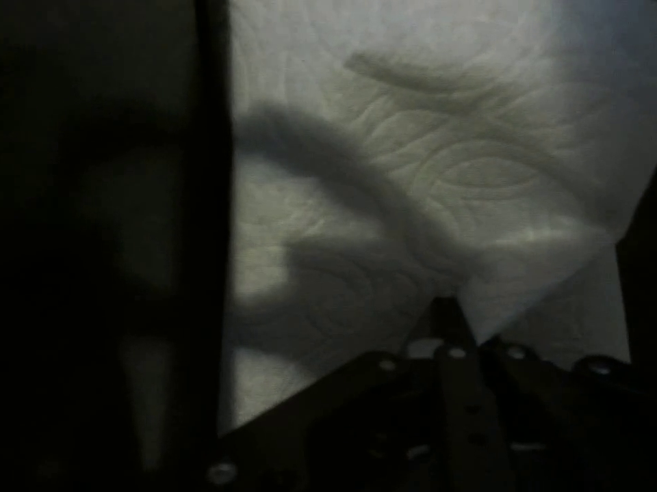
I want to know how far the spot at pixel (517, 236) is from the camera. 5.7in
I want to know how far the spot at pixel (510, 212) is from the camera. 5.7in
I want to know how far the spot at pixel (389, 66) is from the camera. 5.3in
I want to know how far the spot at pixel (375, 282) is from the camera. 6.0in
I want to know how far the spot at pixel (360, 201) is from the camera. 5.8in
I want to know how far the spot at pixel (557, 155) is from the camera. 5.4in
